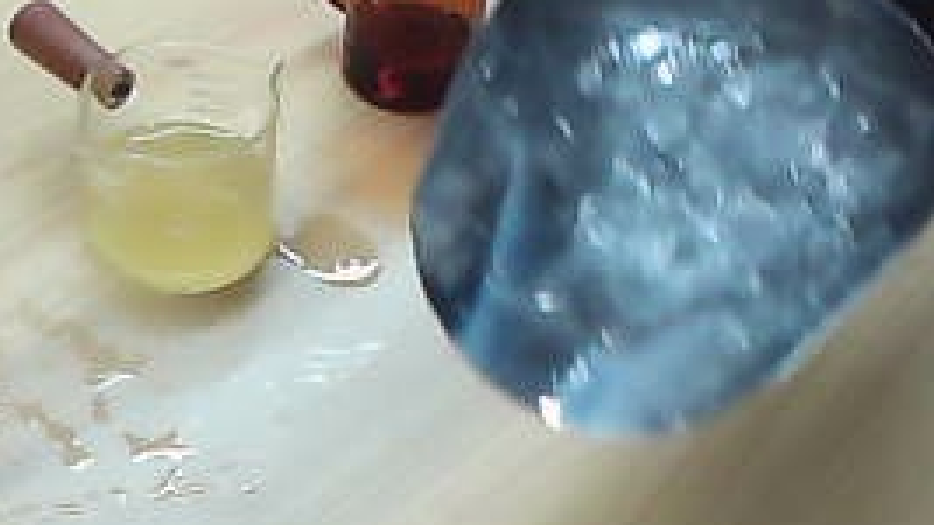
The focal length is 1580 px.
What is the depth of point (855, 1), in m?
0.420
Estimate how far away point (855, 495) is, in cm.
47.2
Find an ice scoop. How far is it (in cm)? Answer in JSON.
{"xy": [690, 166], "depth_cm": 39.3}
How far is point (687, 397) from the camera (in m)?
0.349
